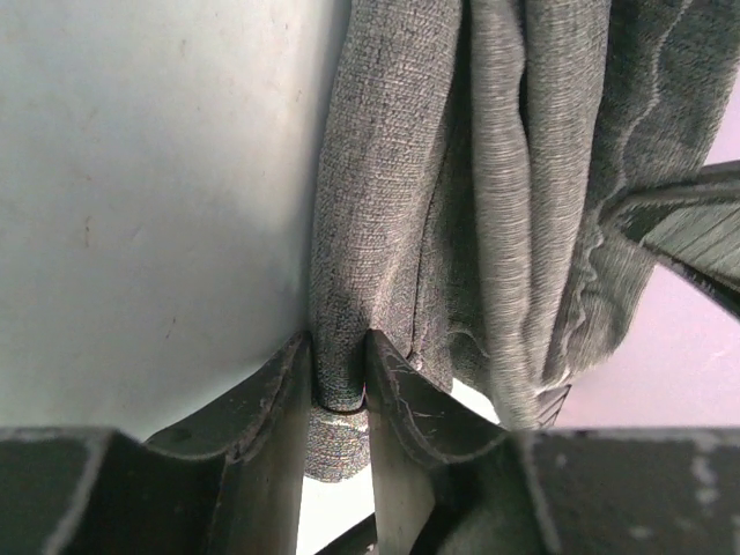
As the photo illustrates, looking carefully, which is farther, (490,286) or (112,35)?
(490,286)

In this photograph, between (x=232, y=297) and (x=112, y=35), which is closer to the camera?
(x=112, y=35)

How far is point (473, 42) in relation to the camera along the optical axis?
5.03 inches

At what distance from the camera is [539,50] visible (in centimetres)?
13.0

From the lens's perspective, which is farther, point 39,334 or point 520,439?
point 39,334

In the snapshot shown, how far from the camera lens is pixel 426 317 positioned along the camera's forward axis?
0.557ft

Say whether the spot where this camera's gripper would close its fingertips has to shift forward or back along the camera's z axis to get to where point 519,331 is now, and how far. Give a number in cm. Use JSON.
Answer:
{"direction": "forward", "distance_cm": 2.3}

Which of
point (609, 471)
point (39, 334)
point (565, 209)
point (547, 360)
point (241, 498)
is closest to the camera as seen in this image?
point (609, 471)

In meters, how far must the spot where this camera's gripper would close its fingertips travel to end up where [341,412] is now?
0.022

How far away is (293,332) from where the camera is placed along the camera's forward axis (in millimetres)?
145

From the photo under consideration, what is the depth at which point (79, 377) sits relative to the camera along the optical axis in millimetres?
92

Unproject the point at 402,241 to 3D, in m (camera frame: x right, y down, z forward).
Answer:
(0.009, -0.010, 0.141)

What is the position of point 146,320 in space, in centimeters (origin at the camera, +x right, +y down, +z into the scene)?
(-4.6, 0.9, 10.0)

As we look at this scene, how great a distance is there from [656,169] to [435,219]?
0.205 feet

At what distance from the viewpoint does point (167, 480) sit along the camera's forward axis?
0.041 metres

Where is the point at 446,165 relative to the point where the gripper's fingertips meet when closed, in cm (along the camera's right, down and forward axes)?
(3.5, -5.1, 0.0)

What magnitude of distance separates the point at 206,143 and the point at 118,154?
0.018m

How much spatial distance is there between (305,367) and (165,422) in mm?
38

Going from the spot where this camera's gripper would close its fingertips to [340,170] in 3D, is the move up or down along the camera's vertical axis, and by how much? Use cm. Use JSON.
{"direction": "up", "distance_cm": 4.5}

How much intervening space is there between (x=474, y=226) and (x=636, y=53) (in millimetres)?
65

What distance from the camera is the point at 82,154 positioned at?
0.255ft

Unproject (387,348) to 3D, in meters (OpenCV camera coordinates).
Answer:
(0.004, 0.017, 0.122)

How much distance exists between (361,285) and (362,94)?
0.047m

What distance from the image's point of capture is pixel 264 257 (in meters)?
0.123

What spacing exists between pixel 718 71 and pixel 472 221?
2.93 inches

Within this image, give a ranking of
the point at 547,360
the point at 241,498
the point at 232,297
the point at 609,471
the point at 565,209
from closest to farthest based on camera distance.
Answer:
1. the point at 609,471
2. the point at 241,498
3. the point at 232,297
4. the point at 565,209
5. the point at 547,360

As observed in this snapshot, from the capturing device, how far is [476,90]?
13.4 centimetres
